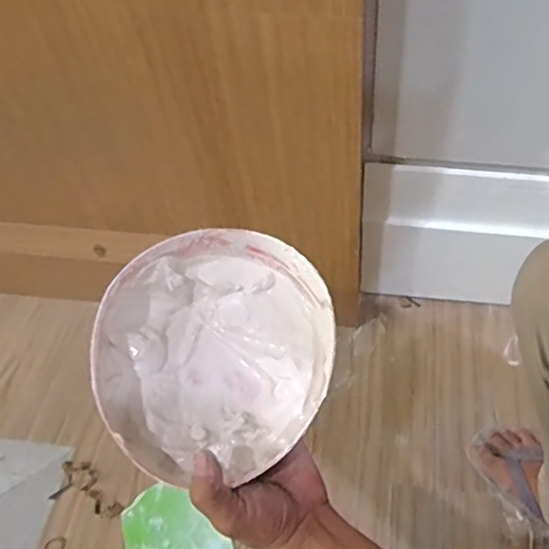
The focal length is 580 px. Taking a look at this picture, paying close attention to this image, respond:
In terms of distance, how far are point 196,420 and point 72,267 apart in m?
0.509

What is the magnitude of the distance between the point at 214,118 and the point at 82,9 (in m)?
0.179

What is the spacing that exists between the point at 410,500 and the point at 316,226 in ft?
1.270

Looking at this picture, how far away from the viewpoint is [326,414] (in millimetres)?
867

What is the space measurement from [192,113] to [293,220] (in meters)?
0.181

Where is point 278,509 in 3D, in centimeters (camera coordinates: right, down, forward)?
(0.6, 17.8, 45.5)

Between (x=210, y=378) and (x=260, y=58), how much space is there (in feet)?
1.012

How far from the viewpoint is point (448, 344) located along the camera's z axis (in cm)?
91.7

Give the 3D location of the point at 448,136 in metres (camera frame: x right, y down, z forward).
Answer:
(0.224, -0.177, 0.712)

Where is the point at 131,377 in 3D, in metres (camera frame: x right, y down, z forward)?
(-0.118, 0.086, 0.515)

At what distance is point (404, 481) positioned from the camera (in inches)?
31.16

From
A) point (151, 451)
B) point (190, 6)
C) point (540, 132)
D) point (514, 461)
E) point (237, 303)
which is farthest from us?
point (514, 461)

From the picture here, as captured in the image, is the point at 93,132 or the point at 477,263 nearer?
the point at 93,132

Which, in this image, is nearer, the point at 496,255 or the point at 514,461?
the point at 514,461

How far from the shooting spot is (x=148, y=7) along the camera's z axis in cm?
61.7

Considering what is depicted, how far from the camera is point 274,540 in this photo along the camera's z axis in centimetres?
44.2

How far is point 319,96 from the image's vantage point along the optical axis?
58.8cm

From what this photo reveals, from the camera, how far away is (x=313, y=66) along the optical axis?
561mm

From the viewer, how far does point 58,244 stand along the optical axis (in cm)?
93.4

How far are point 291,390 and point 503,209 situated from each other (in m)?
0.438

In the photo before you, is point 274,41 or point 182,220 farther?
point 182,220

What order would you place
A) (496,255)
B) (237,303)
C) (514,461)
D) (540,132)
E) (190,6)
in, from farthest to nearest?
(496,255) > (514,461) > (540,132) > (190,6) > (237,303)

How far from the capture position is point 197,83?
0.681 meters
